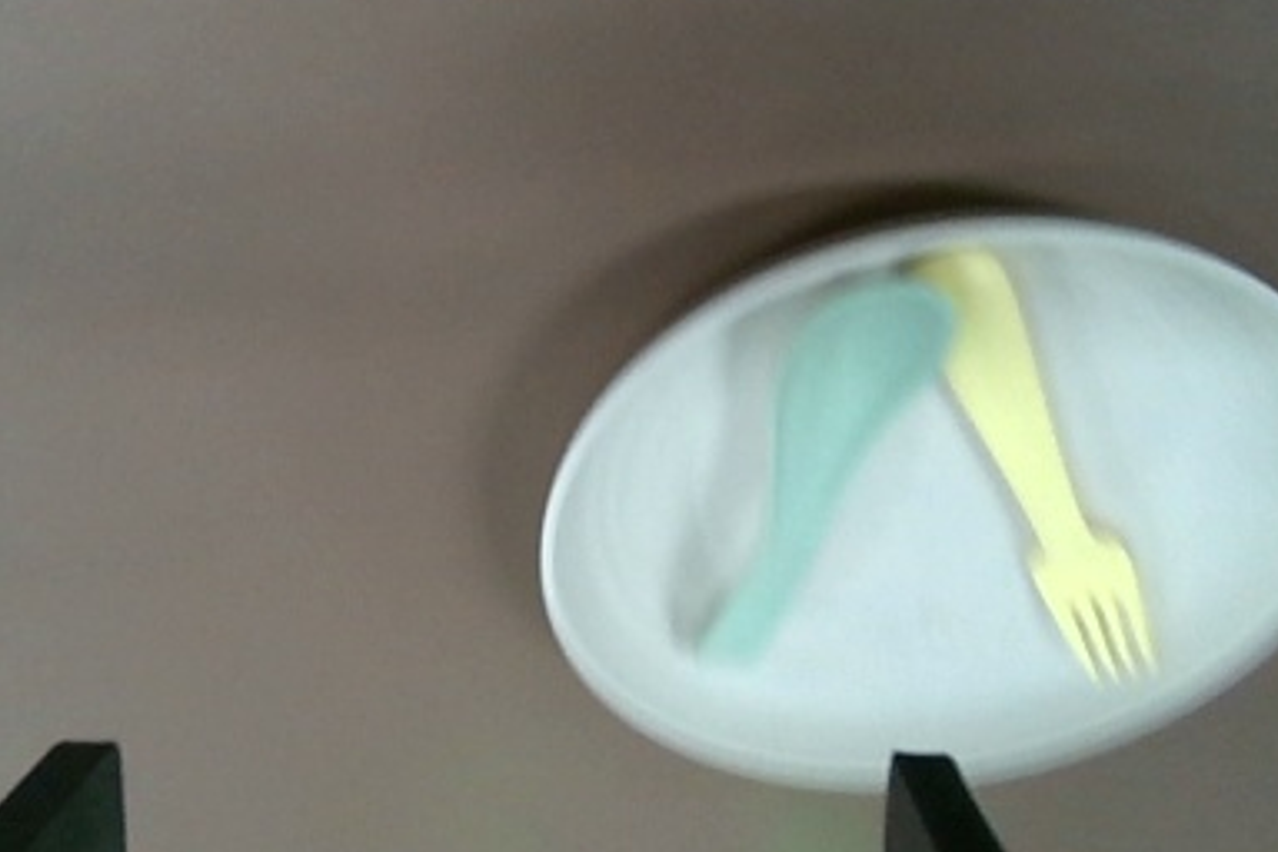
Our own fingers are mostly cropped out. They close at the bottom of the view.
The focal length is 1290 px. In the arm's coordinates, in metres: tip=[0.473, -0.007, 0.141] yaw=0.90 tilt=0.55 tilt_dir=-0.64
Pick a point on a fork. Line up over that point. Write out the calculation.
Fork: at (1086, 574)
Where the gripper would land: (523, 215)
Error right in the picture ≈ 0.148 m
Error up in the picture ≈ -0.115 m
Picture right, in the arm's axes = (cos(yaw), sin(yaw)) = (cos(0.90), sin(0.90)) = (0.622, 0.783)
Picture up, in the arm's axes = (-sin(yaw), cos(yaw)) = (-0.783, 0.622)
Move = error right × picture right + error up × picture up = 0.148 × (0.622, 0.783) + (-0.115) × (-0.783, 0.622) = (0.182, 0.044) m
Goal = tip + move = (0.473, -0.007) + (0.182, 0.044) = (0.655, 0.037) m
Length of the move = √(0.182² + 0.044²) = 0.187 m
Lined up to begin with (within 0.02 m)? 0.187 ≥ 0.02, so no
